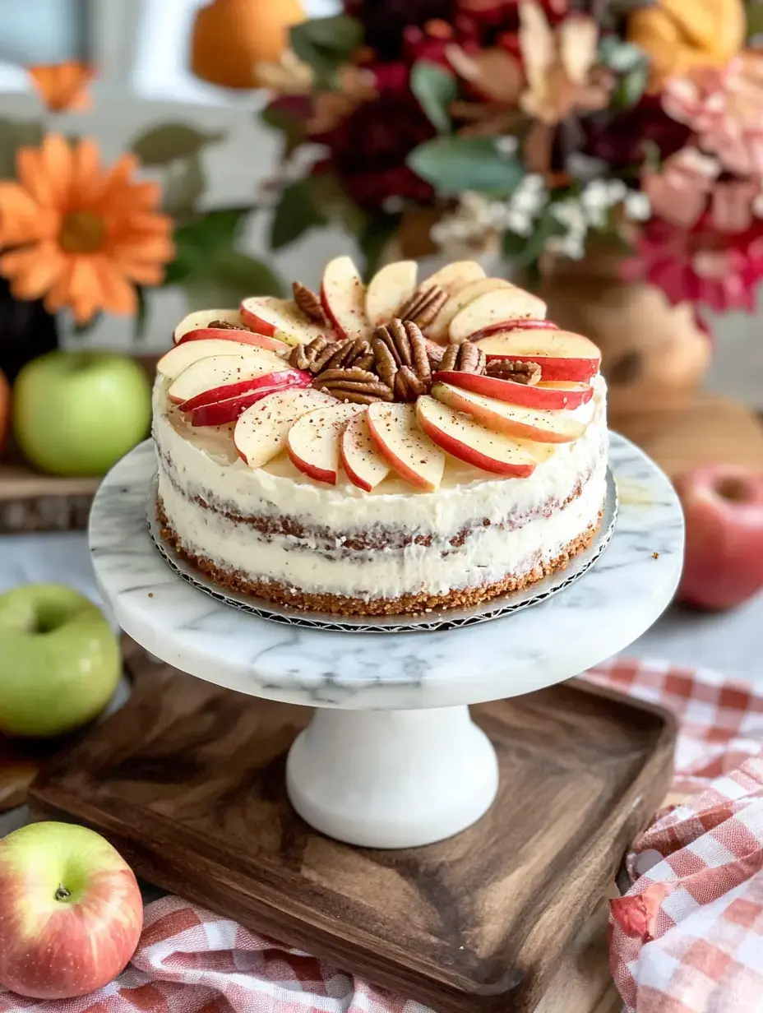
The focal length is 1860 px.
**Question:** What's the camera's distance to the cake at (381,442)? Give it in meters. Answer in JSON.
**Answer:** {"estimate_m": 0.798}

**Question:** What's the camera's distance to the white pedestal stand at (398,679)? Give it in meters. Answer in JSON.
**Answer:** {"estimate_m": 0.785}

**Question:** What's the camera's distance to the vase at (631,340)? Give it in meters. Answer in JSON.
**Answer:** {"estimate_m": 1.196}

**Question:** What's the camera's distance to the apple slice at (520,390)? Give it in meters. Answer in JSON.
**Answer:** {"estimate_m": 0.822}

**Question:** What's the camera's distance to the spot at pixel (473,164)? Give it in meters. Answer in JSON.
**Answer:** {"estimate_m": 1.070}

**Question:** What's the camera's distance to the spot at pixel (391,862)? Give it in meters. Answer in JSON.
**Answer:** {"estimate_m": 0.923}

